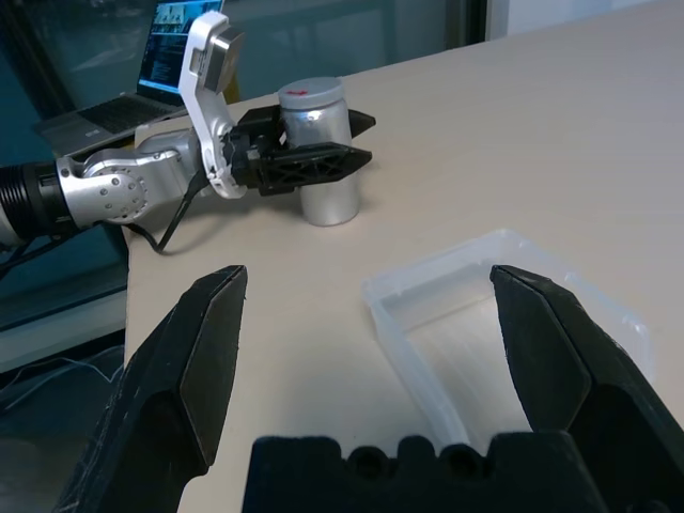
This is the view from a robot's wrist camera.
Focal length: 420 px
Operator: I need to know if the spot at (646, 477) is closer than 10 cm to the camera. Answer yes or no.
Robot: yes
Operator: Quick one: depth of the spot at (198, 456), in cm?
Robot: 8.5 cm or so.
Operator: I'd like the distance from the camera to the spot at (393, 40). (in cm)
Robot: 146.6 cm, roughly.
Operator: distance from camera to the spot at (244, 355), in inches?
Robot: 10.7 in, roughly.
